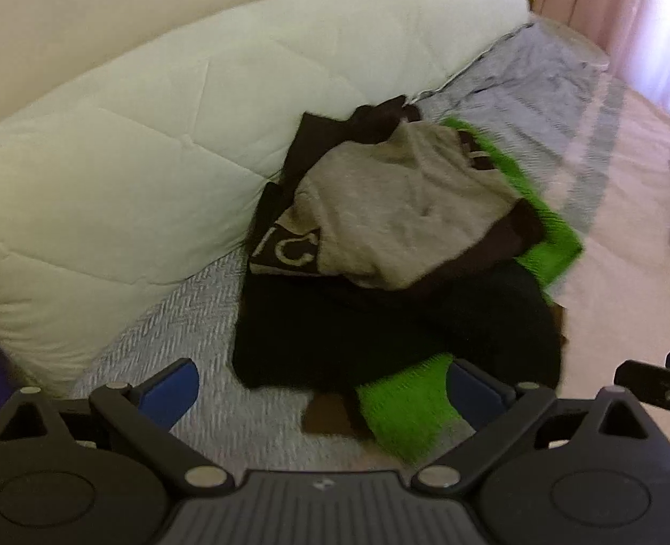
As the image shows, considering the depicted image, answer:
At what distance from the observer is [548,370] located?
0.380 m

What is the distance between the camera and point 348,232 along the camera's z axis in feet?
1.315

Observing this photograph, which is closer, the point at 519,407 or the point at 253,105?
the point at 519,407

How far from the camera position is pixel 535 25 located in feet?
3.093

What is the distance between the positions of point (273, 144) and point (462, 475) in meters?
0.464

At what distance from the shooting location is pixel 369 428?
381 mm

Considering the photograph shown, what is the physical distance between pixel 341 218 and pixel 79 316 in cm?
31.9

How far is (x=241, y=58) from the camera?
1.379 ft

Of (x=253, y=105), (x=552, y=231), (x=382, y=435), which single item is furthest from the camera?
(x=552, y=231)

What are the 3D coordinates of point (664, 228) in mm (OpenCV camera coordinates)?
(679, -92, 592)

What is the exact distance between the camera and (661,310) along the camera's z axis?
1.619 ft

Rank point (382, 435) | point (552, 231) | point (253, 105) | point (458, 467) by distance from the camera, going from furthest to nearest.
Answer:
point (552, 231), point (253, 105), point (382, 435), point (458, 467)

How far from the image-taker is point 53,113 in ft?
1.042

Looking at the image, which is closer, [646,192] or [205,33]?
[205,33]

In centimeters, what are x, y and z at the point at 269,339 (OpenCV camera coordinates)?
(-6.8, 7.0, 39.8)

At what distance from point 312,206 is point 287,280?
85mm

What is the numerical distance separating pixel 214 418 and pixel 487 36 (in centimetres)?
96.3

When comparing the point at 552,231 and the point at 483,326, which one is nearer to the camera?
the point at 483,326

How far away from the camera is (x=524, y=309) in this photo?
1.291 ft

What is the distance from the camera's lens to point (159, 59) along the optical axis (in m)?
0.376

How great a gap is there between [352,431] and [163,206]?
31.6 centimetres

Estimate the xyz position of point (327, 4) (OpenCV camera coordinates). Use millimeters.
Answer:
(-11, -411, 499)

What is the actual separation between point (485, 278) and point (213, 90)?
0.376 meters
